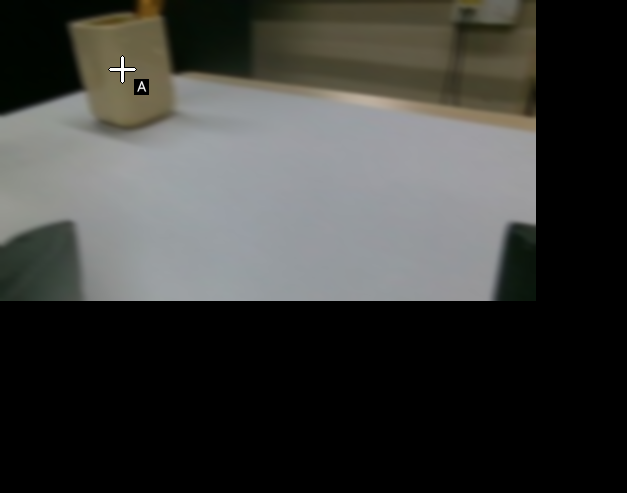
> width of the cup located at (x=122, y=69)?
10 centimetres.
